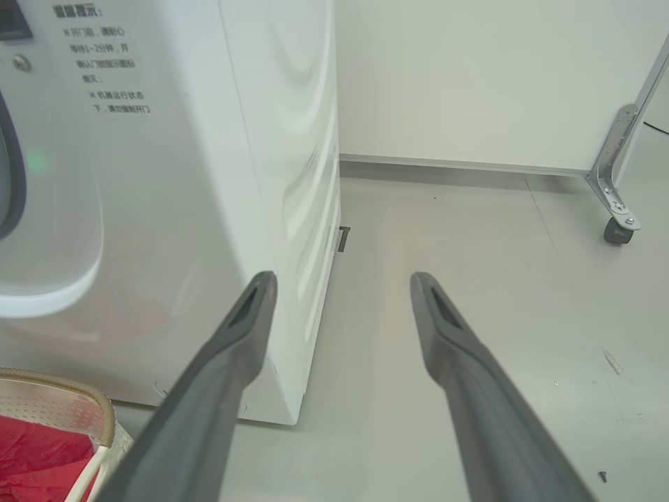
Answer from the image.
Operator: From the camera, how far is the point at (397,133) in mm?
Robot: 813mm.
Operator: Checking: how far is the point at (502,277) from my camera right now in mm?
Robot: It's roughly 668mm from the lens.
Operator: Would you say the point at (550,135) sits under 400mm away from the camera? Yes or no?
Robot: No.
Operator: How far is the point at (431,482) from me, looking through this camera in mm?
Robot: Roughly 404mm.
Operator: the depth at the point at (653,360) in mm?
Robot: It's 525mm away.
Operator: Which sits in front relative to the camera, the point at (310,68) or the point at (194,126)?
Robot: The point at (194,126) is closest.
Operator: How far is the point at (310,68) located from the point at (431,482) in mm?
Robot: roughly 526mm
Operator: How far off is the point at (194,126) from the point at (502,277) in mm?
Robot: Just about 644mm.
